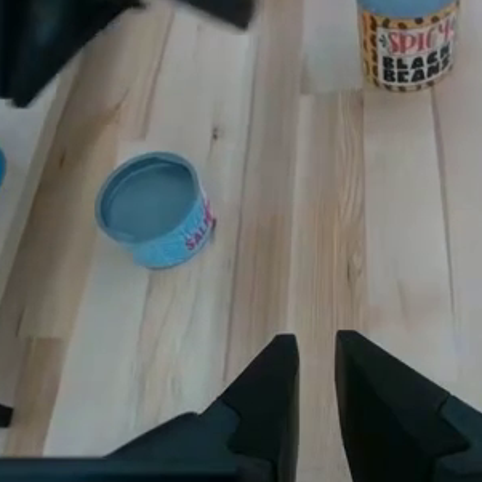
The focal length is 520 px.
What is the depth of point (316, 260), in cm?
30.5
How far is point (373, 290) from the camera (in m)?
0.29
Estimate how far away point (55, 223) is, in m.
0.36
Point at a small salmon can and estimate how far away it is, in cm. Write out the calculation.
Position in the image: (156, 216)
Endpoints: (118, 168), (199, 250)
Size in pixels = sqrt((199 - 118)^2 + (250 - 168)^2) = 115 px
True size: about 7.3 cm
Depth = focal length * true size / size in pixels = 520 * 7.3 / 115 = 33.0 cm
